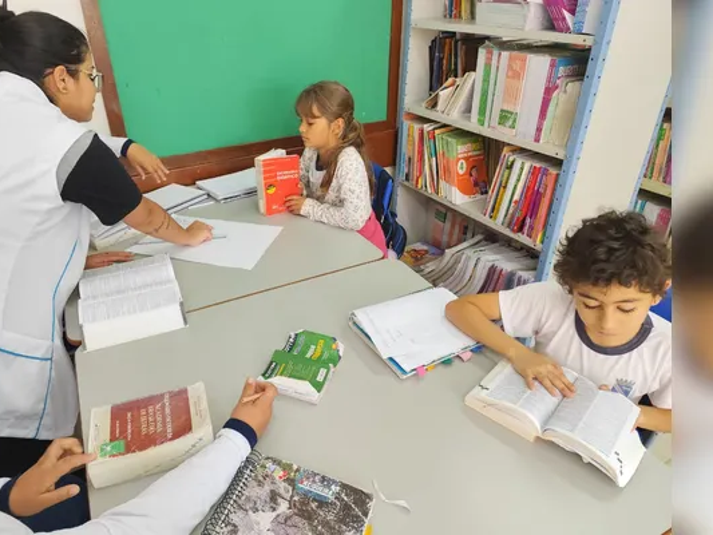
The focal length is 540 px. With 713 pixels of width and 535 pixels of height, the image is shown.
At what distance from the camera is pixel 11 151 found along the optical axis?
0.96m

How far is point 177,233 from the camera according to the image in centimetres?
139

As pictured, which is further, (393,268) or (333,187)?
(333,187)

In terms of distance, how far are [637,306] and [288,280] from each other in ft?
2.46

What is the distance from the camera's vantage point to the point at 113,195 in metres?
1.08

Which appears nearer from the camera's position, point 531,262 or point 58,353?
point 58,353

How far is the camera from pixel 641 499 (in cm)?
80

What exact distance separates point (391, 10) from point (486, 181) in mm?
772

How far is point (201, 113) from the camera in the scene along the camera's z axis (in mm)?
1923

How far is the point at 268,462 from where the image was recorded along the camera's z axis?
2.69 ft

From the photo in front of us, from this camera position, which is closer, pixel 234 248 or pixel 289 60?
pixel 234 248

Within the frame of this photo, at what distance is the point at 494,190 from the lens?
6.77 feet

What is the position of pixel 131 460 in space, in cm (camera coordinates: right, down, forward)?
(-34, 29, 79)

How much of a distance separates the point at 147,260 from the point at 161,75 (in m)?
0.79

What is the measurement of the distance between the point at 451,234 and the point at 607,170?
946mm

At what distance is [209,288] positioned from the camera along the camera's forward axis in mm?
1294

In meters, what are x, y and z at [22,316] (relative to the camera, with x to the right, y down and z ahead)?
(-0.71, 0.10, 1.09)

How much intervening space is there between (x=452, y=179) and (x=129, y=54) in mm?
1282

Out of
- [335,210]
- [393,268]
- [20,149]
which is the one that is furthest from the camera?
[335,210]

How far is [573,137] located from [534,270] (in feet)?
1.98

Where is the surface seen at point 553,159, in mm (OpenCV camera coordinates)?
(660, -363, 1882)

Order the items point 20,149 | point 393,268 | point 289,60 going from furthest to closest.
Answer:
point 289,60
point 393,268
point 20,149

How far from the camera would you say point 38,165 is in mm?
984
